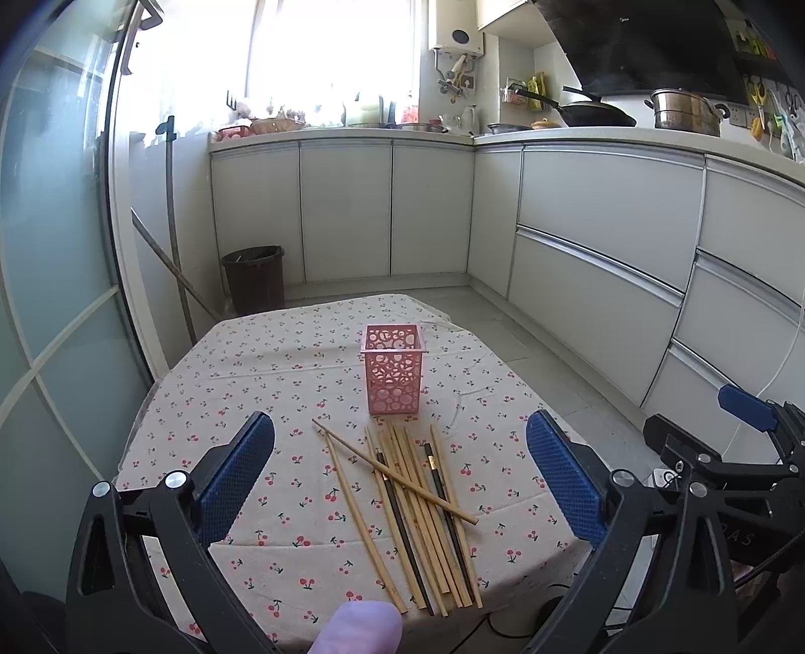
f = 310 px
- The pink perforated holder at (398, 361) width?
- About 7.0 cm
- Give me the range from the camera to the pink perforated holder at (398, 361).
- About 37.6 cm
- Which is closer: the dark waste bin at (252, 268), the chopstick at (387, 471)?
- The chopstick
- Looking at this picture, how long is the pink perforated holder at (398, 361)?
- About 12.2 cm
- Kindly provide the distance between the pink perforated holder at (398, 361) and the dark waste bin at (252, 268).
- About 87.4 cm
